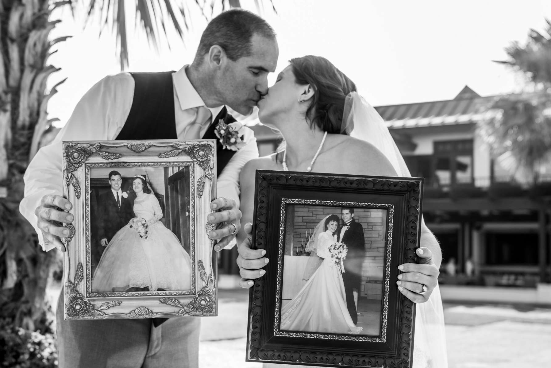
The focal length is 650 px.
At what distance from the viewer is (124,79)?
97.6 inches

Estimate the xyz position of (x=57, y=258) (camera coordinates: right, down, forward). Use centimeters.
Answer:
(-123, 42, 360)

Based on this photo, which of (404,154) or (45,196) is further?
(404,154)

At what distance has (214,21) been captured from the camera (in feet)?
8.64

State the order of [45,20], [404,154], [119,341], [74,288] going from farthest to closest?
[404,154] → [45,20] → [119,341] → [74,288]

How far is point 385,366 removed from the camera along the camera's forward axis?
6.39ft

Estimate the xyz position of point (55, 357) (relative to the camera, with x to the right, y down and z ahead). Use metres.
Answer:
(-1.20, 0.95, 3.47)

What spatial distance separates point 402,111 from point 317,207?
71.4 ft

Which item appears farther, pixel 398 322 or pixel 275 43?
pixel 275 43

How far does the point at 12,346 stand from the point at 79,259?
1.79 meters

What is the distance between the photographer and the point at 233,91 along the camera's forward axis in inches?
101

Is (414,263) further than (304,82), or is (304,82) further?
(304,82)

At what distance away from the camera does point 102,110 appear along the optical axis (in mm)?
2435

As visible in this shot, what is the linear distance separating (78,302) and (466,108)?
22.7 metres

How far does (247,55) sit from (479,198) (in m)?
23.2

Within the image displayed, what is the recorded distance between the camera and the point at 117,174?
1.89 meters

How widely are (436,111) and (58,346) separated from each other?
886 inches

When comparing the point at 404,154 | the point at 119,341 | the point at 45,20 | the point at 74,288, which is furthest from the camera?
the point at 404,154

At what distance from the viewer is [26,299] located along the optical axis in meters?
3.46

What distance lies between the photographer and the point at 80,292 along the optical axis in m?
1.85

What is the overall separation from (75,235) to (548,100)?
1628cm

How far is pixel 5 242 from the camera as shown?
336 cm

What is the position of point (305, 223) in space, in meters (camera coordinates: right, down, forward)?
(0.09, 0.12, 1.96)
